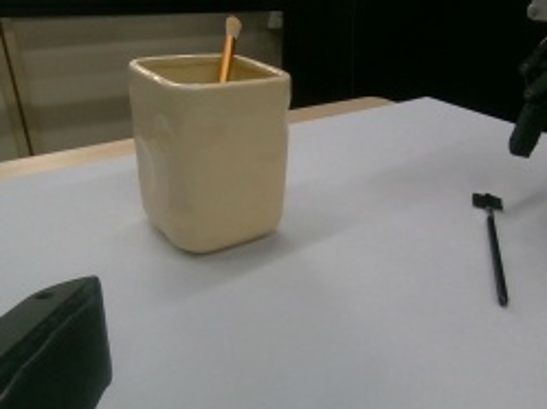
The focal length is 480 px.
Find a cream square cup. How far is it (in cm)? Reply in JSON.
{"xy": [209, 124], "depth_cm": 26.5}
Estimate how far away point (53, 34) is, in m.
1.31
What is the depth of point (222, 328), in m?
0.26
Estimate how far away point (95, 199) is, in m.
0.38
